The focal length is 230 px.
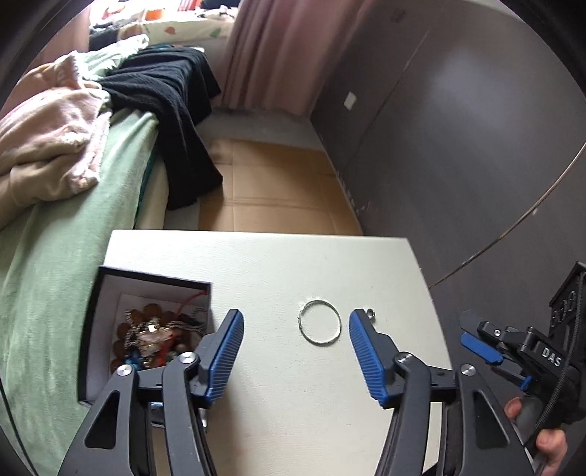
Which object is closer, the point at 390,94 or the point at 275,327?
the point at 275,327

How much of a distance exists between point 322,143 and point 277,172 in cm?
48.3

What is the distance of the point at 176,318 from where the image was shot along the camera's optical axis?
6.75 inches

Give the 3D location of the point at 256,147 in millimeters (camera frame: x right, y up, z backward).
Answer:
(-195, 481, -1130)

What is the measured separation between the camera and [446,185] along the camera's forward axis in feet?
1.907

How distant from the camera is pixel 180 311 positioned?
183 mm

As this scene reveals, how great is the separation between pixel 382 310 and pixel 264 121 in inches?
54.52

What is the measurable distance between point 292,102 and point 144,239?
1.446 metres

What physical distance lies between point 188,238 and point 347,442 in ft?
0.924

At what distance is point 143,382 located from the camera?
0.194 ft

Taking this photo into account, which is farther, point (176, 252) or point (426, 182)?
point (426, 182)

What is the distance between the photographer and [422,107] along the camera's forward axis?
630mm

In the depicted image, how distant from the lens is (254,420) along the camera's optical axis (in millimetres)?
152

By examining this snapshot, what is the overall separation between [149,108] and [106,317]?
463mm

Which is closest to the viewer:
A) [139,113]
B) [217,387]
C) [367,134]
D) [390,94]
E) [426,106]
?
[217,387]

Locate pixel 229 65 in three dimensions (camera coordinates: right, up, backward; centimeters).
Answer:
(-36.6, 100.1, -99.7)

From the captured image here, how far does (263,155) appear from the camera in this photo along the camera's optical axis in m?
1.106

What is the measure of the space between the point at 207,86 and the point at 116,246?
37.02 inches

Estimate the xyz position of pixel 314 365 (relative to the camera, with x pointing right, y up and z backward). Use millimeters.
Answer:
(21, -127, -200)

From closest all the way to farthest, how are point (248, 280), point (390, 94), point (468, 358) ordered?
1. point (248, 280)
2. point (468, 358)
3. point (390, 94)

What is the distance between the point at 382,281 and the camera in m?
0.287

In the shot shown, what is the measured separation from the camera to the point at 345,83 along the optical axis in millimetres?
1080

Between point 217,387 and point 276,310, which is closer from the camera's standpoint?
point 217,387
